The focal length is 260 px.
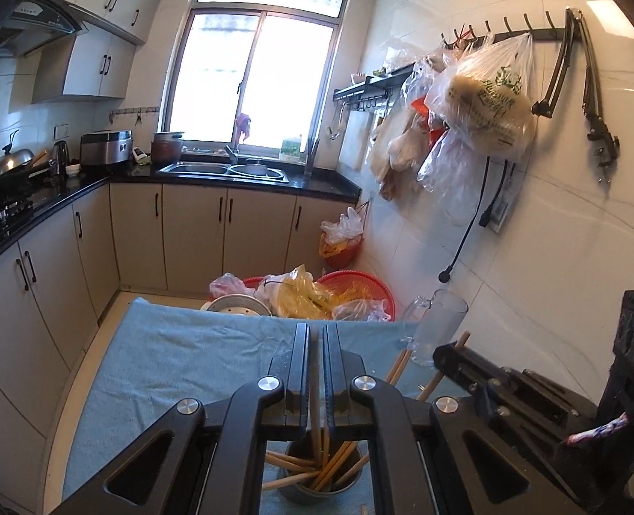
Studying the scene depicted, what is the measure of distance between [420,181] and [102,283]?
1.619 m

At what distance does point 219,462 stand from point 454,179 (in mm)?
740

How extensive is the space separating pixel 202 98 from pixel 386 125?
53.73 inches

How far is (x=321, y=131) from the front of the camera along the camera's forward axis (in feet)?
5.523

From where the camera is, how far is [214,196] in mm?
1269

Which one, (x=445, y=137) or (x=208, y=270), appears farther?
(x=208, y=270)

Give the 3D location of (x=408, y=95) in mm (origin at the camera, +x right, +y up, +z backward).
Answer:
(292, 522, -694)

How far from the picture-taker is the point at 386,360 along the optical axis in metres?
0.491

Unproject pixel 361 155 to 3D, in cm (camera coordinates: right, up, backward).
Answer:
(25.2, 57.4, -139.6)

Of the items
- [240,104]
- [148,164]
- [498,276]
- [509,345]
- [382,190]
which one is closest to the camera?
[509,345]

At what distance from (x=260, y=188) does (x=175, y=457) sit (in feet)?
4.416

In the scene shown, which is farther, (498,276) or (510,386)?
(498,276)

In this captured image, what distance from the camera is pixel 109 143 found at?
38.27 inches

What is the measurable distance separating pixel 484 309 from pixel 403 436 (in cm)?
65.7

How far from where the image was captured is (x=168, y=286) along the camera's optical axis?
1458mm

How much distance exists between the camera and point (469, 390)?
12.0cm

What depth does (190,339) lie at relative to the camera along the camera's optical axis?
424 millimetres

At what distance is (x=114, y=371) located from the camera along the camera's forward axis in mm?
303

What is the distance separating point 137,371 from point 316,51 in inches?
82.17

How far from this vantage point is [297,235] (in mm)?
1459

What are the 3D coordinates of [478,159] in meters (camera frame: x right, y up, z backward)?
(0.425, 0.262, -0.566)

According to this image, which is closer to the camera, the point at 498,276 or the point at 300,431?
the point at 300,431

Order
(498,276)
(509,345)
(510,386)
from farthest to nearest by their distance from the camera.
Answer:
(498,276)
(509,345)
(510,386)
